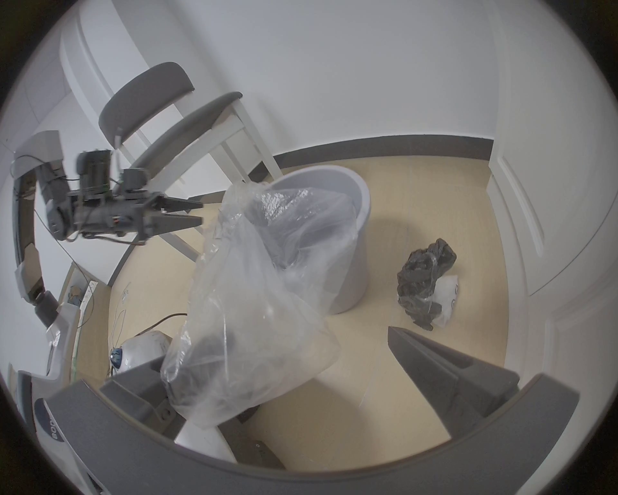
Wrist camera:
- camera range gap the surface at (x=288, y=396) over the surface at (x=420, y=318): 0.06 m.
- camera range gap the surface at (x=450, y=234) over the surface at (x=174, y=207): 0.11 m.
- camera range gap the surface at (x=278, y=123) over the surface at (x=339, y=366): 0.41 m.
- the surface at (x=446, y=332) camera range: 0.24 m.
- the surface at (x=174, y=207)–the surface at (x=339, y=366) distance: 0.43 m.
